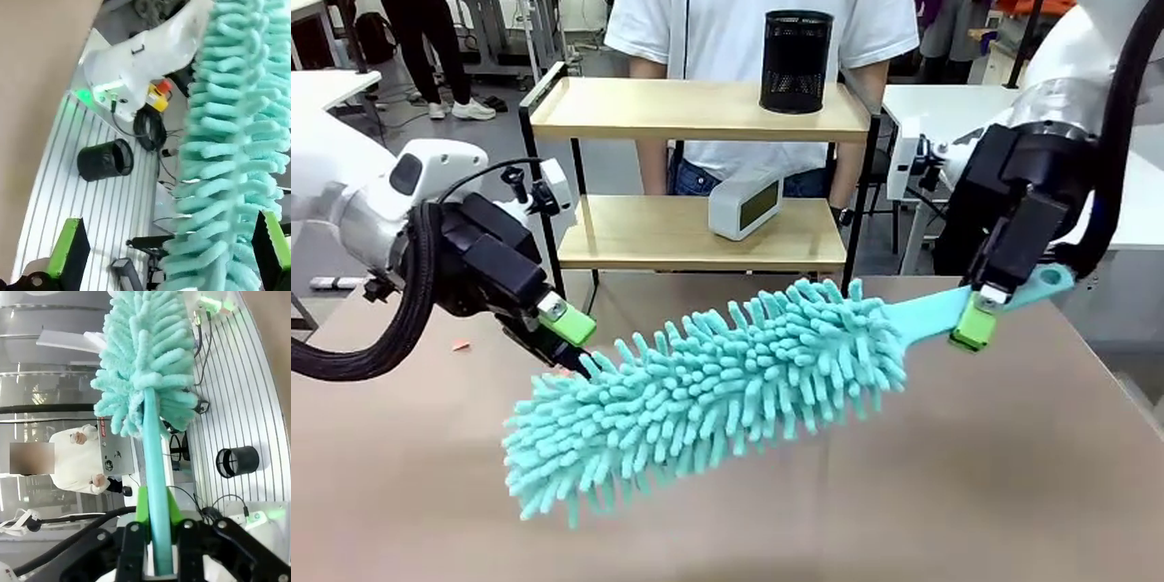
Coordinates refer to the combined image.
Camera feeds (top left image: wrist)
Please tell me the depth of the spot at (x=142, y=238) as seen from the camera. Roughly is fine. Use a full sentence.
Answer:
The distance between the camera and the spot at (x=142, y=238) comes out to 58 centimetres.
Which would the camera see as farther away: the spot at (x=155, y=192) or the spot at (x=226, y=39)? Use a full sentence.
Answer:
Comparing how far the spot at (x=155, y=192) and the spot at (x=226, y=39) are from the camera, the farther is the spot at (x=155, y=192).
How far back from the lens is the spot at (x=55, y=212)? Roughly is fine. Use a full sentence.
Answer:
The estimated depth of the spot at (x=55, y=212) from the camera is 58 centimetres.
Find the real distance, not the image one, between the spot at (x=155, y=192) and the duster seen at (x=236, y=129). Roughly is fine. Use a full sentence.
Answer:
A string stretched from the spot at (x=155, y=192) to the duster seen at (x=236, y=129) would measure 74 centimetres.
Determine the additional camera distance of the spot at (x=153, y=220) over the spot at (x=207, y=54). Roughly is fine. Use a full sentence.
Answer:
Depth-wise, the spot at (x=153, y=220) exceeds the spot at (x=207, y=54) by 66 centimetres.
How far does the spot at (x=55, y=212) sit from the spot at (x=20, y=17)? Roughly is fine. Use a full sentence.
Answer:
The estimated distance from the spot at (x=55, y=212) to the spot at (x=20, y=17) is 37 centimetres.
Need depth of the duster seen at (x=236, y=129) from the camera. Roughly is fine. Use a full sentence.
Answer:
The duster seen at (x=236, y=129) is at a depth of 18 centimetres.
